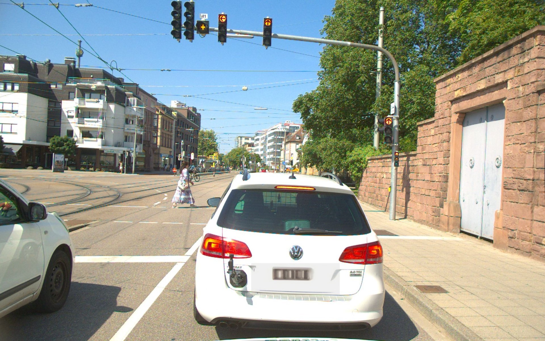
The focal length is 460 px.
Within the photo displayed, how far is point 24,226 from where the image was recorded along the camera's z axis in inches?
161

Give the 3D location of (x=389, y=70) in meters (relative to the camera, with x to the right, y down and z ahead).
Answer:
(7.11, -5.88, 28.93)

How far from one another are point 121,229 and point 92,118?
212 feet

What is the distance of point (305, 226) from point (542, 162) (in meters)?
6.04

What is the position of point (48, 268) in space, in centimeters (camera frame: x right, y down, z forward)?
(-218, 92, 436)

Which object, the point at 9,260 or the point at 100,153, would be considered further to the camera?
the point at 100,153

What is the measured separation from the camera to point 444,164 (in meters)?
12.1

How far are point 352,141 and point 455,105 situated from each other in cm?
2943

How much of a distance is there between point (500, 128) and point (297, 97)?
747 inches

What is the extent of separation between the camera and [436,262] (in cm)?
732

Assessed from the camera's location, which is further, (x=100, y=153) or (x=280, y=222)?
(x=100, y=153)

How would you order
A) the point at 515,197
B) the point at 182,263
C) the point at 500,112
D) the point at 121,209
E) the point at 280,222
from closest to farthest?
the point at 280,222
the point at 182,263
the point at 515,197
the point at 500,112
the point at 121,209

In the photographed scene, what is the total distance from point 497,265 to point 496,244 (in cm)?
244

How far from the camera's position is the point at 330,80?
27067 mm

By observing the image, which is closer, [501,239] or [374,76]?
[501,239]

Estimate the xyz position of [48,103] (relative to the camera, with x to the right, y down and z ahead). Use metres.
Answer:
(-34.75, -9.35, 69.76)

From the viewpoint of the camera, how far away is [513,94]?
885 centimetres

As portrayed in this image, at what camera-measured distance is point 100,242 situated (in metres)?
8.96

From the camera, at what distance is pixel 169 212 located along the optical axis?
1489 centimetres

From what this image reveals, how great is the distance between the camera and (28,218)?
408 cm

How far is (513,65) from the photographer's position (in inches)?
351

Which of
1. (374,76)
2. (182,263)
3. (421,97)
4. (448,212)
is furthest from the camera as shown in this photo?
(374,76)

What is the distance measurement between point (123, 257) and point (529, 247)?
276 inches
